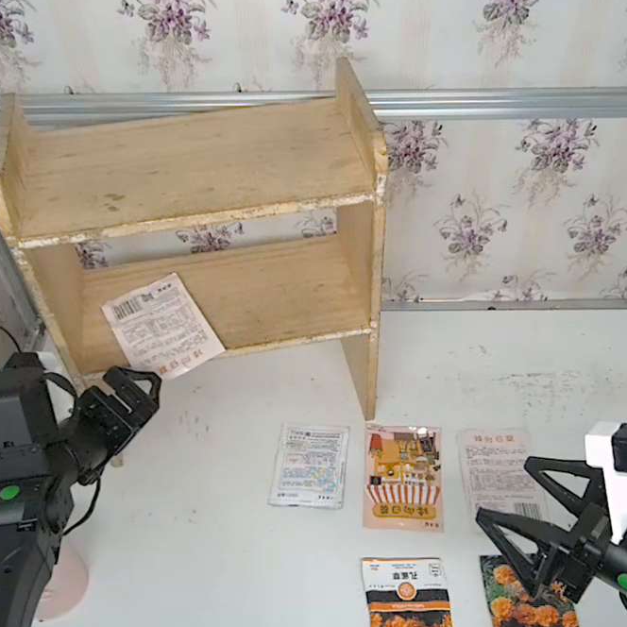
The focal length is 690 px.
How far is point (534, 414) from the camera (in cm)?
108.8
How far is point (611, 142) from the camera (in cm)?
105.1
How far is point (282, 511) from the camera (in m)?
0.983
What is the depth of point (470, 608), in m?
0.886
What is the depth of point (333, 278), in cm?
97.4
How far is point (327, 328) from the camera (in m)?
0.911
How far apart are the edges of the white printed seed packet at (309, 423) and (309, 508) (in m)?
0.135
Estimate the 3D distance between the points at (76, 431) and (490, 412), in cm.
64.2
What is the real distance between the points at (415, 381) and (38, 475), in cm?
66.0
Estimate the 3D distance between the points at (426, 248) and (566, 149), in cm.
27.1
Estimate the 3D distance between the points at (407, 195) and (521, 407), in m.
0.386
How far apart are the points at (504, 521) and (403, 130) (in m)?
0.672
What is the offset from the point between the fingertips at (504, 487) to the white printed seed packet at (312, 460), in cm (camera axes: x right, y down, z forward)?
-19.4, 2.7, 39.7
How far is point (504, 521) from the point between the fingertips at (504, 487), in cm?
6.0
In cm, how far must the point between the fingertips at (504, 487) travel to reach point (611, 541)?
10.4
